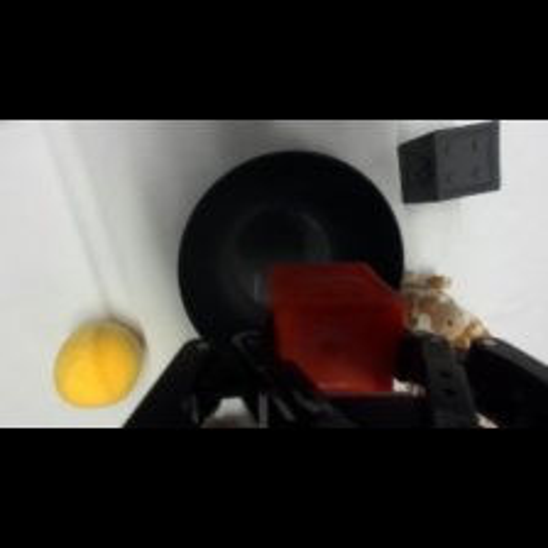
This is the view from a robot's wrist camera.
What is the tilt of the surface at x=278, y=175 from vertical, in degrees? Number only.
24

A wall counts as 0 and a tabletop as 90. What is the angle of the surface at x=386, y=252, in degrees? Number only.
25

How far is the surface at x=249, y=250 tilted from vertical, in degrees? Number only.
89

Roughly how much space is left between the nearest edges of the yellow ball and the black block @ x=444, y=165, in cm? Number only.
27.7

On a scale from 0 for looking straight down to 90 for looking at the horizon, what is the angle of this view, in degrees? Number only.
11

